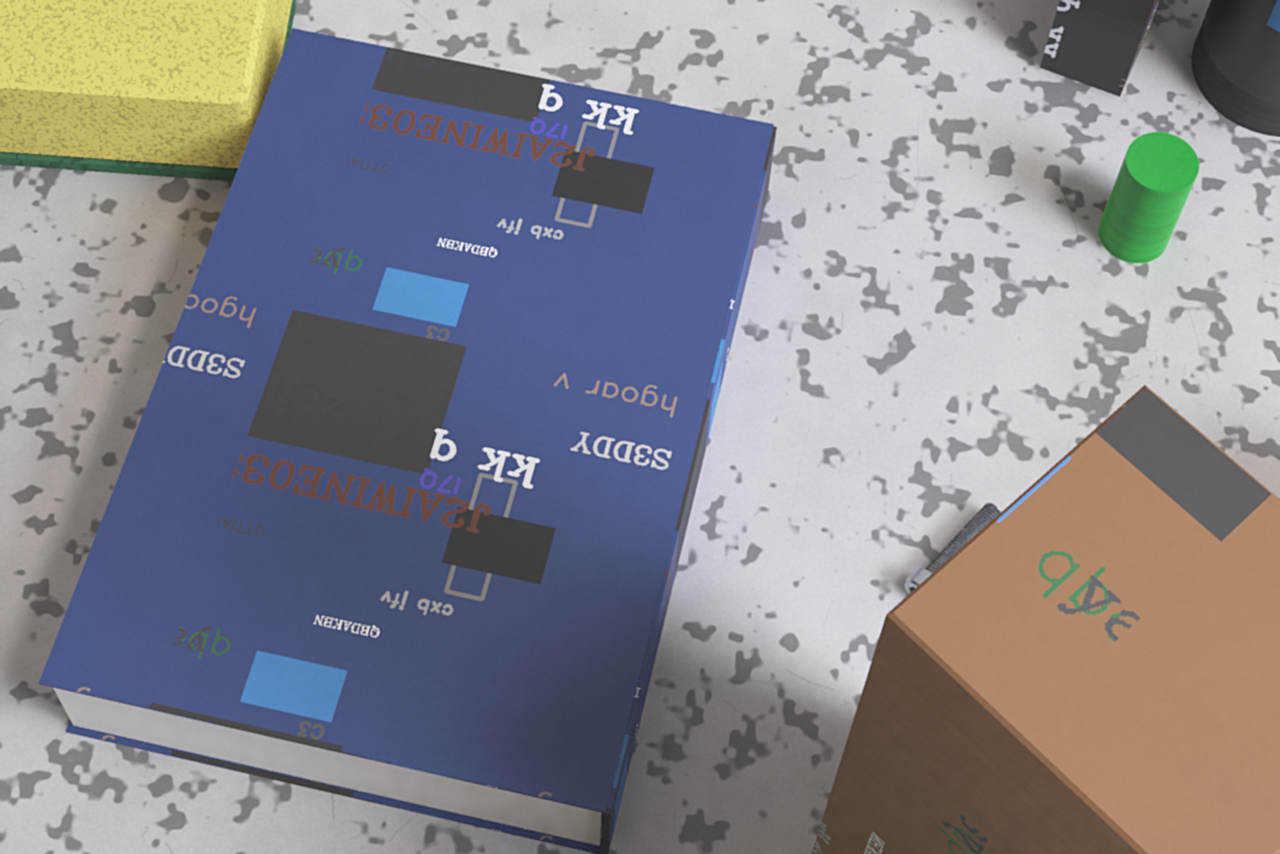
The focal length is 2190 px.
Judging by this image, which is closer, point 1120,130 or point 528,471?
point 528,471

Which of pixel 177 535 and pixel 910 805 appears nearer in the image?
pixel 910 805

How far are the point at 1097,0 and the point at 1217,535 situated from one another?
0.300 m

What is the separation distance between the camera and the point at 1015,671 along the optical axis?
14.38 inches

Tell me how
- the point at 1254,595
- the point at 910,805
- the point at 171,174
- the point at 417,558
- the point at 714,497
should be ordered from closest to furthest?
the point at 1254,595
the point at 910,805
the point at 417,558
the point at 714,497
the point at 171,174

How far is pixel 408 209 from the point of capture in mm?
603

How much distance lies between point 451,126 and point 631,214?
0.058 metres

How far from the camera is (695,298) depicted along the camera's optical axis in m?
0.592

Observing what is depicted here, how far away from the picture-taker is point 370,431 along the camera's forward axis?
57.0 cm

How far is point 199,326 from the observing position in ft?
1.914

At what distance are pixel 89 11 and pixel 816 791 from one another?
11.79 inches

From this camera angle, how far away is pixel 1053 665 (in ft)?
1.201

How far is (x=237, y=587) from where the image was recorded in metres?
0.547

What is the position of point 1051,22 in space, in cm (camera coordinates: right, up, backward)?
(12.9, 12.6, -68.5)

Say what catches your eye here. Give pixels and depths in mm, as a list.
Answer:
- book (425, 443): 568 mm

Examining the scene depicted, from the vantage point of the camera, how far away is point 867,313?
2.070ft

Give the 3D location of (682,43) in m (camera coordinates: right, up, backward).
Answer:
(0.013, 0.118, -0.676)

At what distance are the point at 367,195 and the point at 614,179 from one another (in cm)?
6.9
